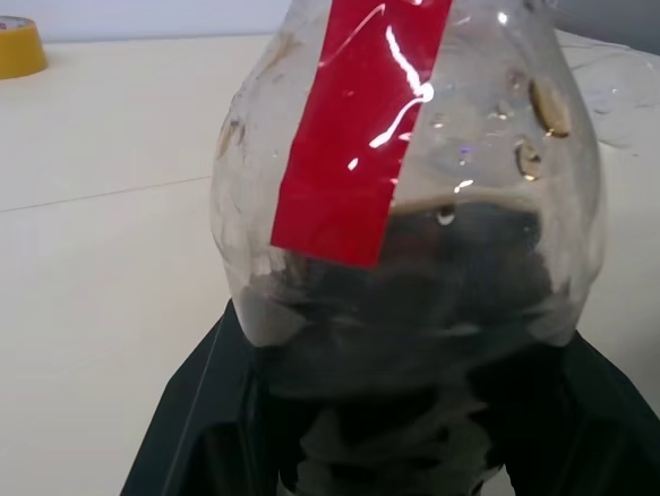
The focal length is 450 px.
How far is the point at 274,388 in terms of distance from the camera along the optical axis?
66 millimetres

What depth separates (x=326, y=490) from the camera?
7.0cm

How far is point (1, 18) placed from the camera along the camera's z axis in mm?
430

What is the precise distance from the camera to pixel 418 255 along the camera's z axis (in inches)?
2.86

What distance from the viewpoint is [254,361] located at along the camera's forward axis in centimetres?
6.8

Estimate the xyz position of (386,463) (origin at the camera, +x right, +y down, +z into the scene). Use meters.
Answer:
(0.008, 0.032, 0.066)

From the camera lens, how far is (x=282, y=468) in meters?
0.070

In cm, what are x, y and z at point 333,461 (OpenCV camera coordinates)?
(0.1, 3.2, 6.7)

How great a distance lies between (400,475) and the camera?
0.067 m

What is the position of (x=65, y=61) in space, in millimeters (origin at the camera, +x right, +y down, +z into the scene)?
(-273, -193, 464)

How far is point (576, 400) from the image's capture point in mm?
64

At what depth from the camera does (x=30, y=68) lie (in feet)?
1.387
